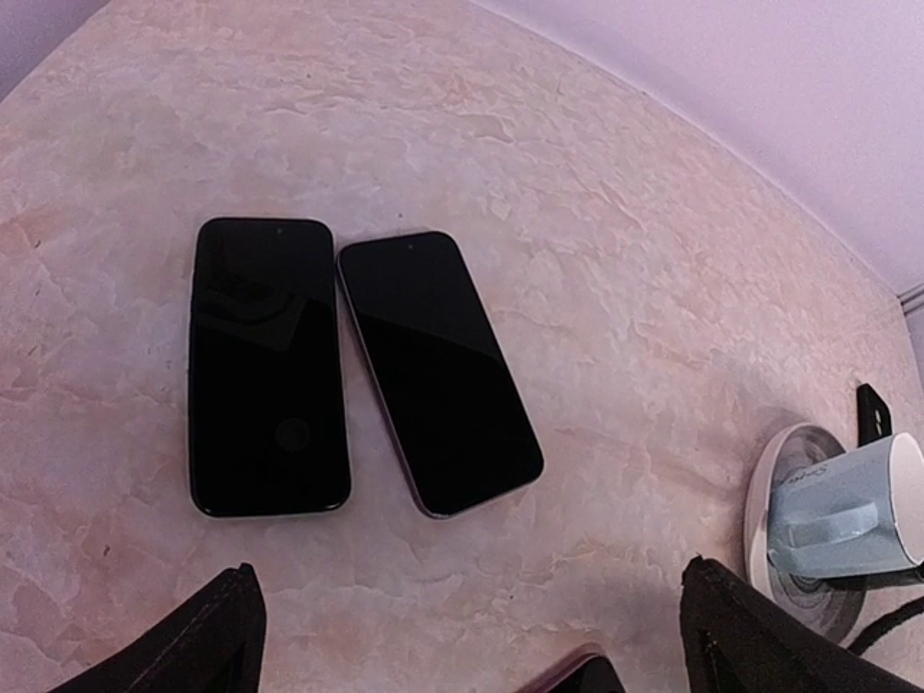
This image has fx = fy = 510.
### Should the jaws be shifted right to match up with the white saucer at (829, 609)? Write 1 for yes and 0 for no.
1

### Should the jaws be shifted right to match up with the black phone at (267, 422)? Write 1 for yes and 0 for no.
0

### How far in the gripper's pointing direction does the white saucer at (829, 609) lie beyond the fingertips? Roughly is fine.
The white saucer at (829, 609) is 11cm ahead.

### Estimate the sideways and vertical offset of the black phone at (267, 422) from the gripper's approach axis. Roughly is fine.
You'd move 9cm to the left and 4cm down.

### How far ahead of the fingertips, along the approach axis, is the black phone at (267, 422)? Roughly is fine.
Around 11cm to go.

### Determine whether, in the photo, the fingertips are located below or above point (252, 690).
The fingertips appear above point (252, 690) in the photo.

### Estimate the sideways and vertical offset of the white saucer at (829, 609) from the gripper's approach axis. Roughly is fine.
You'd move 30cm to the right and 24cm down.

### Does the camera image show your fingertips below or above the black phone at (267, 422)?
The fingertips appear below the black phone at (267, 422) in the camera image.

